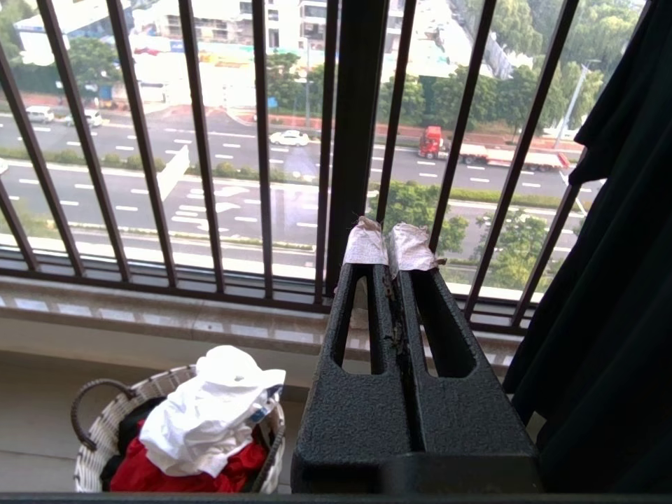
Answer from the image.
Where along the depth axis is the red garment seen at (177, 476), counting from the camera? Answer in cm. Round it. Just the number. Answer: 82
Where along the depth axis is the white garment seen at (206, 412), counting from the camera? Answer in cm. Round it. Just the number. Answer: 81
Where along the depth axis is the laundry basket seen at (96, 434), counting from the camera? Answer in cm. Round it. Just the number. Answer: 90
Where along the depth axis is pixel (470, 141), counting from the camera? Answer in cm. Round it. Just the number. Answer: 86
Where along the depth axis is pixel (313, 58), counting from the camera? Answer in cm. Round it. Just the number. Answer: 83
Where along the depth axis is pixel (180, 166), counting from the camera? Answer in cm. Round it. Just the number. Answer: 104
